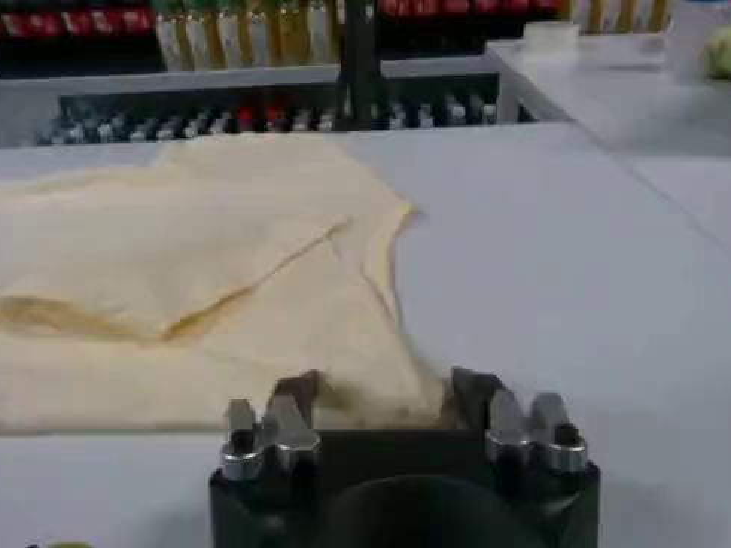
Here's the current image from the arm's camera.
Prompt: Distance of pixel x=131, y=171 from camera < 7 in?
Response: no

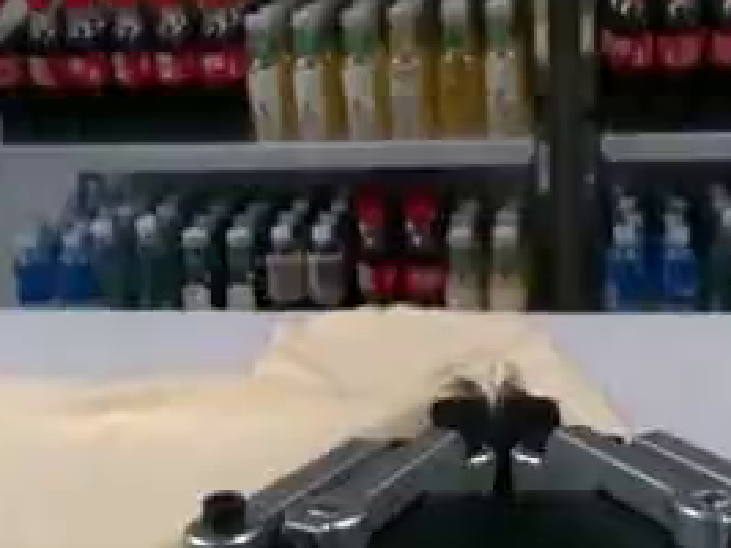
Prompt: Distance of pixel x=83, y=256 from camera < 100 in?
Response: yes

